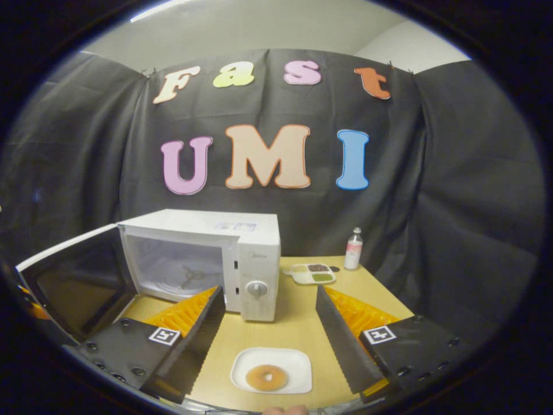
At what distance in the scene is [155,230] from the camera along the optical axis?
1.186 ft

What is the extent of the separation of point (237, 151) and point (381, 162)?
66.2cm

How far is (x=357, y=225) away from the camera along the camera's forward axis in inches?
31.56

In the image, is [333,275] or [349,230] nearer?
[333,275]

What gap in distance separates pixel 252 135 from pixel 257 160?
0.426 feet

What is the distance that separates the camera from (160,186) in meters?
0.772

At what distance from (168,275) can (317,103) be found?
0.962 metres

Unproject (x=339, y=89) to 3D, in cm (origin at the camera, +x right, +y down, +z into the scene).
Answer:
(30.7, -64.4, 68.5)

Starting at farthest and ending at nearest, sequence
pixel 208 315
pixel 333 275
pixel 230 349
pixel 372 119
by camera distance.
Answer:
pixel 372 119 → pixel 333 275 → pixel 230 349 → pixel 208 315

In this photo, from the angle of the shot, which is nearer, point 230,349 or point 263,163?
point 230,349

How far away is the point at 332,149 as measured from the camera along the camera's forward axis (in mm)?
743

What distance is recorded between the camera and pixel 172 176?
2.517 feet

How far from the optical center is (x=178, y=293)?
405 millimetres

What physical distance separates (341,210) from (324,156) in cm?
27.7

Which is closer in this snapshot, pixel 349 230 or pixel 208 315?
pixel 208 315

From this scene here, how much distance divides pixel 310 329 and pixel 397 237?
2.471 ft

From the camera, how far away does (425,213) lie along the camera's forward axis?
734 millimetres

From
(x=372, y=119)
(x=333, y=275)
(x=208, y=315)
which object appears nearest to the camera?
(x=208, y=315)

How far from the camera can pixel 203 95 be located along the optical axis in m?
0.702

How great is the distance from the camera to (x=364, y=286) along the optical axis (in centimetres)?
54.8

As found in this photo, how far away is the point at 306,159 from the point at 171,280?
28.10 inches

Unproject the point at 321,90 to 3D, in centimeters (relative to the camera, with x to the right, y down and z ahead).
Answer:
(21.5, -62.5, 68.9)

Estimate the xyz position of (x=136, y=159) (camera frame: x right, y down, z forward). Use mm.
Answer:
(-706, -283, 715)
